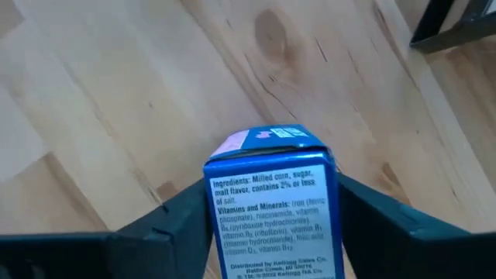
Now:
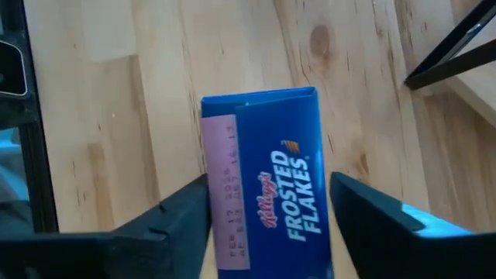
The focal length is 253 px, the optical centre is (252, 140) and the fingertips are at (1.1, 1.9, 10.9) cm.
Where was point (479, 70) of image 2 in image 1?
out of view
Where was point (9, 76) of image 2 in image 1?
out of view
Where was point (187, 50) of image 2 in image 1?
[106, 122]
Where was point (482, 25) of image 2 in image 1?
out of view
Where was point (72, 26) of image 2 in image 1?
out of view
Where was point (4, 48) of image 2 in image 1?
out of view
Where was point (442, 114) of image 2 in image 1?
[480, 68]
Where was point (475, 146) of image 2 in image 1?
out of view
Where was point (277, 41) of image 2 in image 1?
[212, 59]
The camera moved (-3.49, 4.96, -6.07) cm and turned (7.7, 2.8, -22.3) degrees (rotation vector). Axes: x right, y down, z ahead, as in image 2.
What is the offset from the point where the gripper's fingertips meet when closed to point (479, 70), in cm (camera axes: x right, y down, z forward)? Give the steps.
Same point in image 1: out of view, so can't triangulate
Depth by eye ≈ 15.9 cm
Right of the camera = (x − centre x) × depth ÷ focal length = (479 − 252) × 15.9 ÷ 253 = 14.3 cm
Down from the camera = (y − centre y) × depth ÷ focal length = (70 − 140) × 15.9 ÷ 253 = -4.4 cm
From the fingertips = (right, down, depth) − fingertips = (14.3, -4.4, 15.9) − (1.1, 1.9, 10.9) = (13.2, -6.3, 5.0) cm
Between the fingers? no
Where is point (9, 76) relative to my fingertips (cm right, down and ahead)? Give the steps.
Same point in image 1: out of view, so can't triangulate
Depth by eye ≈ 19.6 cm
Right of the camera ≈ -19.1 cm
Down from the camera ≈ -5.0 cm
From the fingertips = (right, down, depth) − fingertips = (-19.1, -5.0, 19.6) − (1.1, 1.9, 10.9) = (-20.2, -6.9, 8.7) cm
Between the fingers? no
